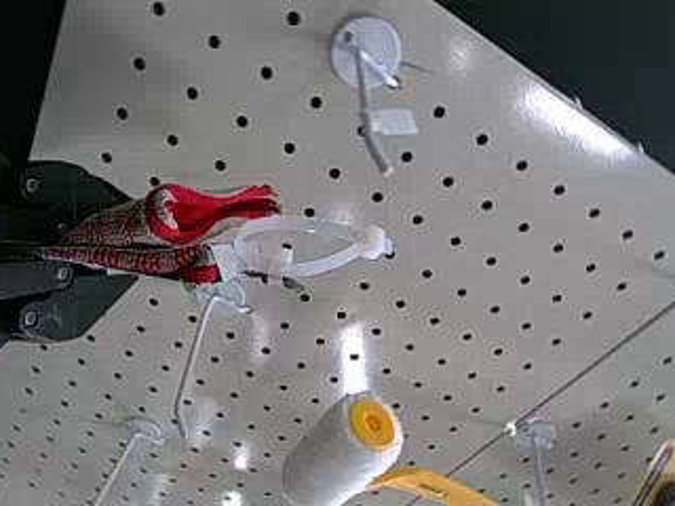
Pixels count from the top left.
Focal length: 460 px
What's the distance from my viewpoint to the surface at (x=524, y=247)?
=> about 28.6 cm
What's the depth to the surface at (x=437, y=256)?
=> about 28.8 cm
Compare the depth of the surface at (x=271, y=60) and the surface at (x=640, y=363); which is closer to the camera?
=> the surface at (x=271, y=60)
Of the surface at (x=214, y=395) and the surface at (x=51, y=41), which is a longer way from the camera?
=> the surface at (x=214, y=395)
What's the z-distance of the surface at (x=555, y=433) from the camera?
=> about 38.4 cm
